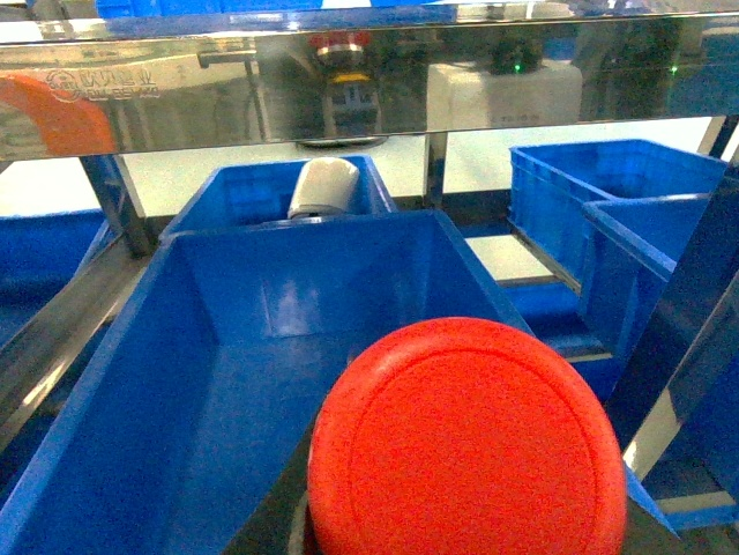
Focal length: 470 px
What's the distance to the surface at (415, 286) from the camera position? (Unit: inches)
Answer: 26 in.
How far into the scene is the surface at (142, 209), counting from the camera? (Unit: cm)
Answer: 99 cm.
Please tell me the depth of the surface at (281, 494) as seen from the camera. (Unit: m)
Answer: 0.07 m.
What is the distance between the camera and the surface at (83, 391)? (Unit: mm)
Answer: 345 mm.
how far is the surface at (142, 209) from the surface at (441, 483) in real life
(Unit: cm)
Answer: 107 cm.
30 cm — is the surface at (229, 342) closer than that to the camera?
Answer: Nope.
